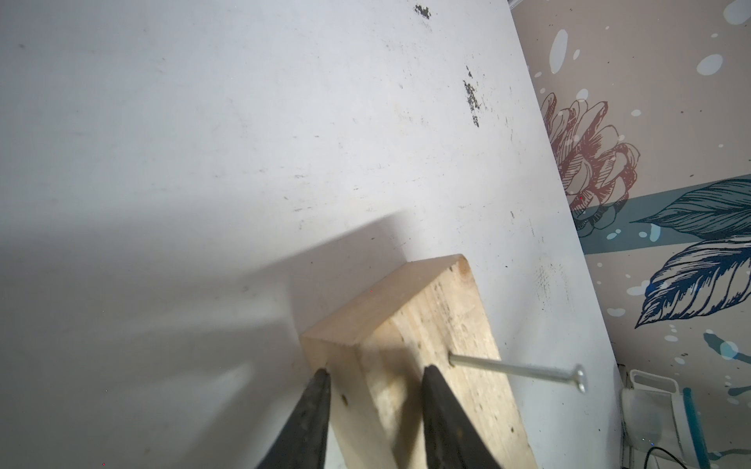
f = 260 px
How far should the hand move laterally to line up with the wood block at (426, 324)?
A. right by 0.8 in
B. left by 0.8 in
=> A
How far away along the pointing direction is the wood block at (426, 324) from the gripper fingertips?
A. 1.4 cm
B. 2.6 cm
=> A
